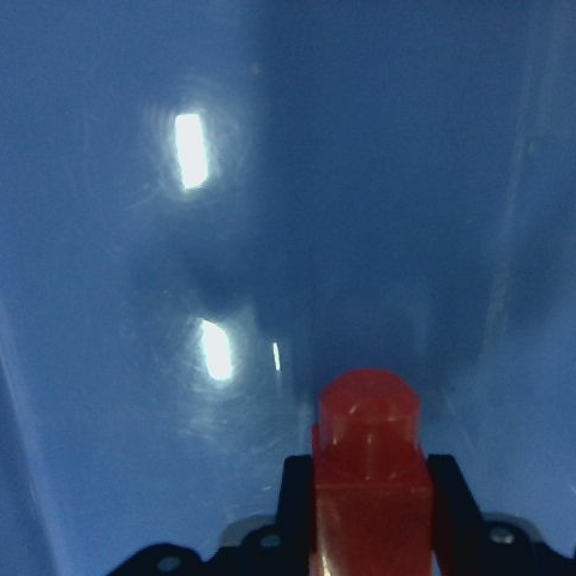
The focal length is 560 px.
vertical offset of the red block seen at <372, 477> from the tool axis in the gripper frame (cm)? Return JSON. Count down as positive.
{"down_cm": -1.4}
